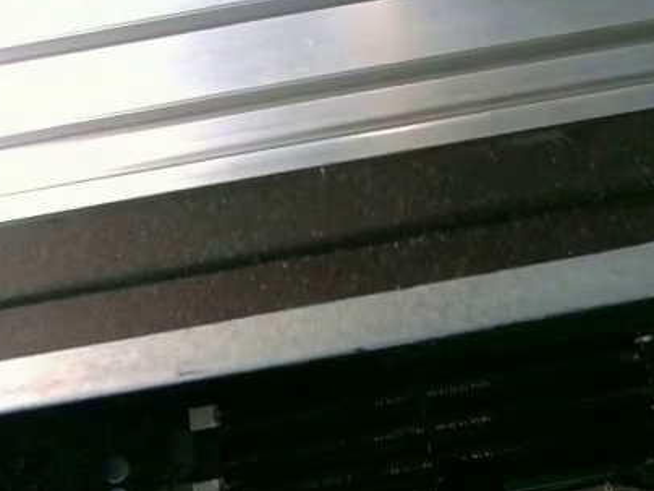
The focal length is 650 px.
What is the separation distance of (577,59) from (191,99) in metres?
0.153

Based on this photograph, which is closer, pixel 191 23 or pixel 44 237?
pixel 44 237

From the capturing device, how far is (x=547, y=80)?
0.241 m

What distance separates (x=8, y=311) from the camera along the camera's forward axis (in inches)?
2.62

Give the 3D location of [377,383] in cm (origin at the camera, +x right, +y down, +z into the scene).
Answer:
(1.6, 4.3, 20.4)

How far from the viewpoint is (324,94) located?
25.0 cm

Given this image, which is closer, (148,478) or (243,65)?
(148,478)

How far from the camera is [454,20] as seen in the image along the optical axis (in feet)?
0.819

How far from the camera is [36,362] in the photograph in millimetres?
65

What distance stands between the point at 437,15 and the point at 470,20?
13 millimetres

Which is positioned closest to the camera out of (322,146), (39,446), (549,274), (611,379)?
(549,274)

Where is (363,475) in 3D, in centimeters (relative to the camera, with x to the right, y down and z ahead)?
(1.1, 6.9, 19.9)

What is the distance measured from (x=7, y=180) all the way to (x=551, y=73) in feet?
0.706

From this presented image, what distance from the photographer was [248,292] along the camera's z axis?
0.064m

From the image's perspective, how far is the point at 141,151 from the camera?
0.254 meters

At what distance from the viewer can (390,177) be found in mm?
63

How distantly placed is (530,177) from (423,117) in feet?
0.619

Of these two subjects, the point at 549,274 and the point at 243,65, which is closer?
the point at 549,274

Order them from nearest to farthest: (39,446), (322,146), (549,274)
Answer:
(549,274) < (39,446) < (322,146)

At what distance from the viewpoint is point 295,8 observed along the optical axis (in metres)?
0.259

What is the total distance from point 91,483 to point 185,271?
17.3 cm

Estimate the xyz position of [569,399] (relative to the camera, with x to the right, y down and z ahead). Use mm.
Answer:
(74, 47, 195)

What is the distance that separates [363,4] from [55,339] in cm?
22.2
